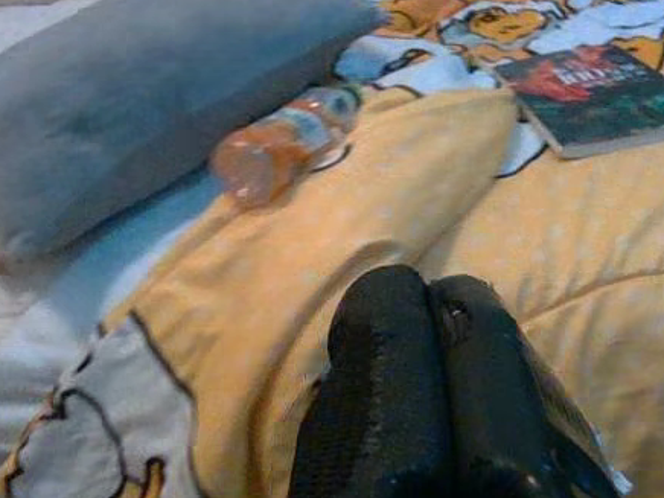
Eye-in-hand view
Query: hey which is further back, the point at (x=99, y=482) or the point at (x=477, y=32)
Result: the point at (x=477, y=32)
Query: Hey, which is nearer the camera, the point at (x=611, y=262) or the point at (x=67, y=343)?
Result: the point at (x=611, y=262)
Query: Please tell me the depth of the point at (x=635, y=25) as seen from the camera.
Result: ~72 centimeters
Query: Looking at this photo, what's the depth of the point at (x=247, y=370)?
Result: ~41 centimeters
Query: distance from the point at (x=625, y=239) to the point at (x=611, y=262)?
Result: ~2 centimeters
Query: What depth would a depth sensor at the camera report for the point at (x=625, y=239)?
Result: ~43 centimeters
